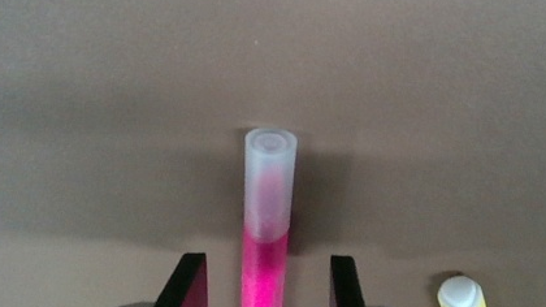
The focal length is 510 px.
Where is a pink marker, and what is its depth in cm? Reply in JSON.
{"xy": [269, 147], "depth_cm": 15.4}
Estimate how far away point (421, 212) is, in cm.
17.1
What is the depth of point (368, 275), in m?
0.189
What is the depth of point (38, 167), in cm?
16.9
